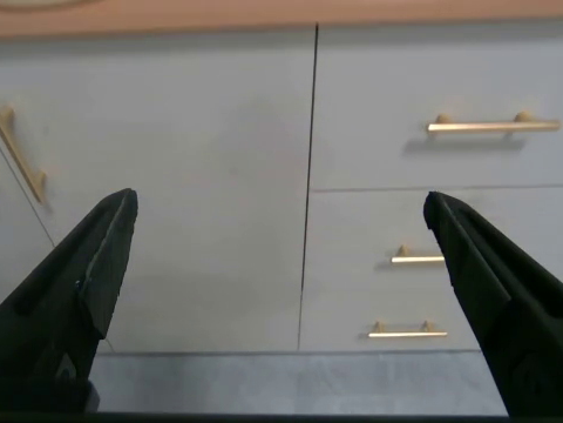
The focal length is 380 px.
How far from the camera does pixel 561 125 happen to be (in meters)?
0.484

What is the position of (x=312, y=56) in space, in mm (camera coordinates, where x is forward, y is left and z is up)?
(404, -32, 163)

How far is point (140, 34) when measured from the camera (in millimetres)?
376

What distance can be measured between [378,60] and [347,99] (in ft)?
0.168

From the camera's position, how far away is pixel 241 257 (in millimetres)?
621

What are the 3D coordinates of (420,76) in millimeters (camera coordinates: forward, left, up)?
(429, -153, 149)

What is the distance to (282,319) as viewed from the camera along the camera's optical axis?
754 millimetres

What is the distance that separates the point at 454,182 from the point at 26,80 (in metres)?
0.549

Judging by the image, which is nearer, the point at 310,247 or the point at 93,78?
the point at 93,78

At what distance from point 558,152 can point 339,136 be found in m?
0.289

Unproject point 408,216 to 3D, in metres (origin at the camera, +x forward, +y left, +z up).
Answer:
(0.575, -0.187, -0.008)

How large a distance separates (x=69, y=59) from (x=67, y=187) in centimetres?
19.1

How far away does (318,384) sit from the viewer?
0.865 meters

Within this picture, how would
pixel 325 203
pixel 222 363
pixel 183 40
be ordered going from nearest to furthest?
1. pixel 183 40
2. pixel 325 203
3. pixel 222 363

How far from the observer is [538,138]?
0.496m

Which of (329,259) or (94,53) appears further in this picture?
(329,259)

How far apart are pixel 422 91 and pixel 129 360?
84.5cm

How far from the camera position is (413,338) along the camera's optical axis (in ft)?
2.644

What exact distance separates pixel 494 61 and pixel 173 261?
0.519m

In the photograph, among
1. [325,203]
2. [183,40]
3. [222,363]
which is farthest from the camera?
[222,363]

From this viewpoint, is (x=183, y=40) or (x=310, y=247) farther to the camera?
(x=310, y=247)

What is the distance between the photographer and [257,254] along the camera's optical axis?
0.617 meters

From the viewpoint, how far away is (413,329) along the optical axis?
2.598 ft
